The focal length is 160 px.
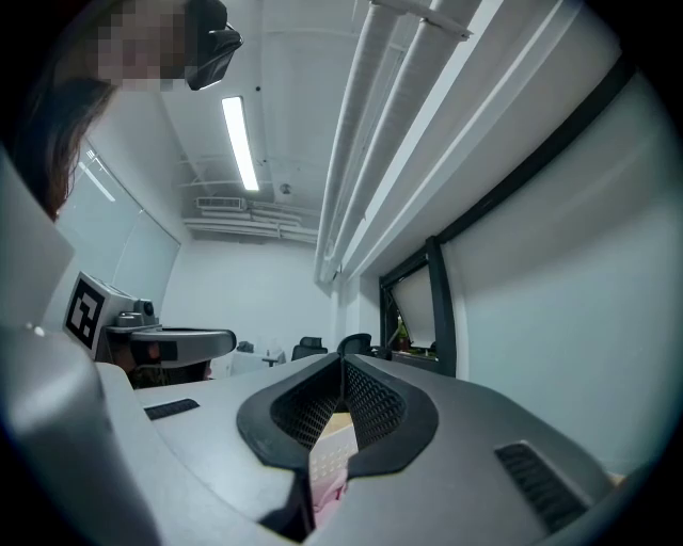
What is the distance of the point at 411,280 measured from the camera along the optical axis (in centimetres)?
150.9

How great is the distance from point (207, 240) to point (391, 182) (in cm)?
346.5

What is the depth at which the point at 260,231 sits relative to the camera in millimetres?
2675

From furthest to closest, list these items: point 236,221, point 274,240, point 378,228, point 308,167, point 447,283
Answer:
point 274,240 > point 236,221 > point 308,167 > point 378,228 > point 447,283

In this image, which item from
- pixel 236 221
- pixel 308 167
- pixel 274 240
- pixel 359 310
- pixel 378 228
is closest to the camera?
pixel 378 228

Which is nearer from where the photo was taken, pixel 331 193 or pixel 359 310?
pixel 331 193

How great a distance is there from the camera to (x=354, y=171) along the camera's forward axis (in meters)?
2.03

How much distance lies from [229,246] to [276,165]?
175.9 cm

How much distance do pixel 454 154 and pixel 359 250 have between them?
1.30 meters

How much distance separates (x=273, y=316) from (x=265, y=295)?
382mm

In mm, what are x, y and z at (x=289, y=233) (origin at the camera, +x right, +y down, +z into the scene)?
(-962, -771, 2762)

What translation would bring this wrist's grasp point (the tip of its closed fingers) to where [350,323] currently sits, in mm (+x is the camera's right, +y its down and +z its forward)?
(104, 589, 1998)

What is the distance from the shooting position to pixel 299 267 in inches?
115.74

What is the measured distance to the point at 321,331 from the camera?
104.96 inches

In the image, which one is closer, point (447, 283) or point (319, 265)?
point (447, 283)

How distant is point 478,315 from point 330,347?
1.90m

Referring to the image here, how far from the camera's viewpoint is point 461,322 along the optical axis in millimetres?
851

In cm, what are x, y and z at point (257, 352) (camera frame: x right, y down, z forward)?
(-121.7, 109.2, 201.1)

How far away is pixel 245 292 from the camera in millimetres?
2528

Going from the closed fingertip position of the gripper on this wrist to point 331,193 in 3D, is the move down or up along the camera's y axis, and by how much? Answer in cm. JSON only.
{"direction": "up", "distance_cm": 61.6}

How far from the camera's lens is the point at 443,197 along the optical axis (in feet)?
2.42

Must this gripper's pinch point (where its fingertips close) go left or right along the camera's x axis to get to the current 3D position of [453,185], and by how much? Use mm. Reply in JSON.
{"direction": "right", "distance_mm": 554}

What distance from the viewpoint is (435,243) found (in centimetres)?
106.5

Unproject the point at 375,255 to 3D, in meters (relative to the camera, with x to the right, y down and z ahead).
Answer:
(0.304, -0.196, 1.516)

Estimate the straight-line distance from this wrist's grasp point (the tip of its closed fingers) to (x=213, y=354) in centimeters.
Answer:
12.4

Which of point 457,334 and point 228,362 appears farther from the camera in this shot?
point 228,362

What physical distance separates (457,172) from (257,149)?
2.48m
